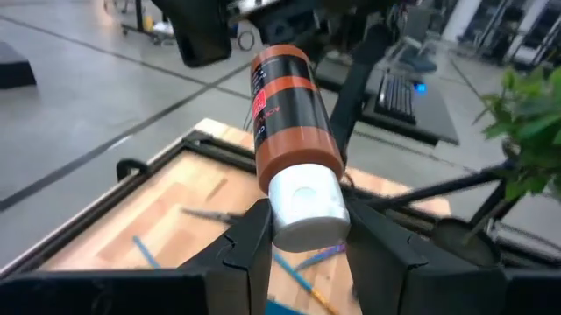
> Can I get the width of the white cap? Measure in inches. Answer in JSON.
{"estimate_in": 1}
